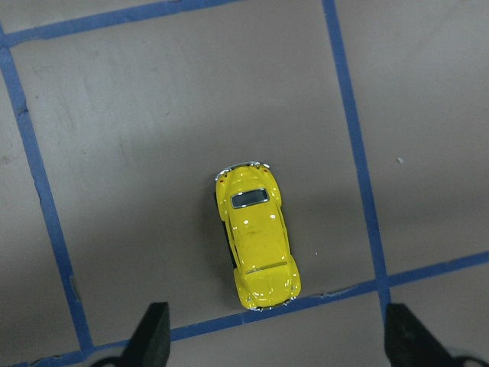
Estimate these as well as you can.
1. Quick one: is the yellow beetle car under 9 centimetres wide?
yep
2. The yellow beetle car, length end to end? [centimetres] Number only.
10.1
3. Distance of the yellow beetle car from the lens? [centimetres] Number only.
23.6
